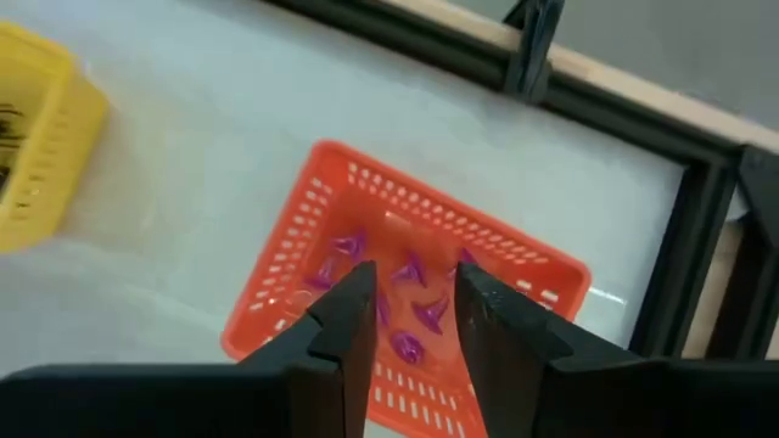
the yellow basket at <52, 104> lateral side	left
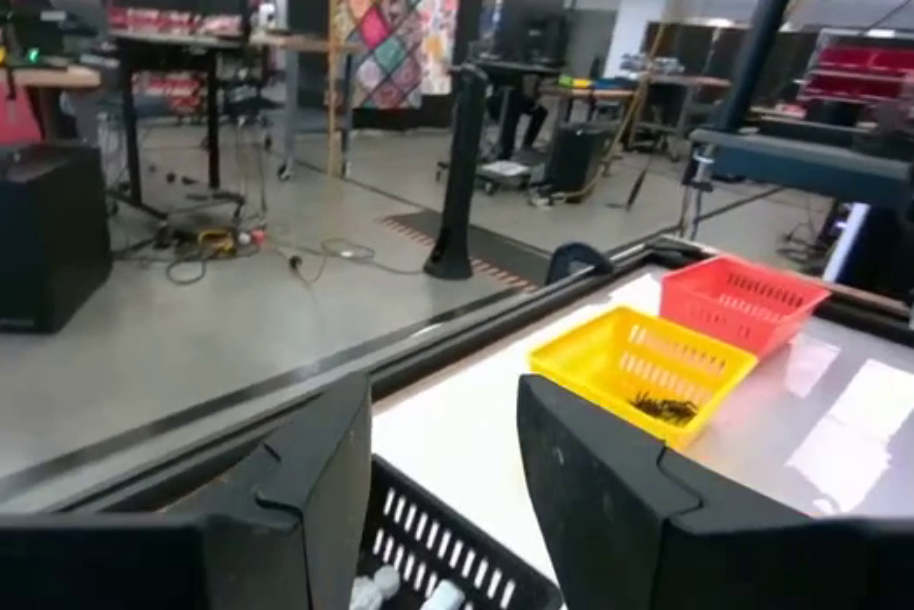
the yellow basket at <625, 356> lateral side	right
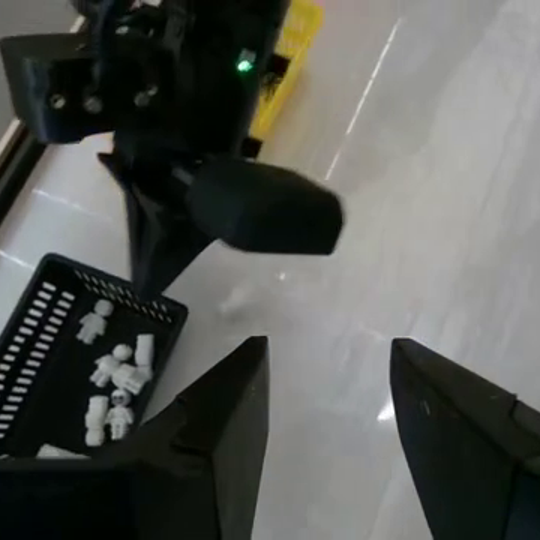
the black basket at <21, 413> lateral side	left
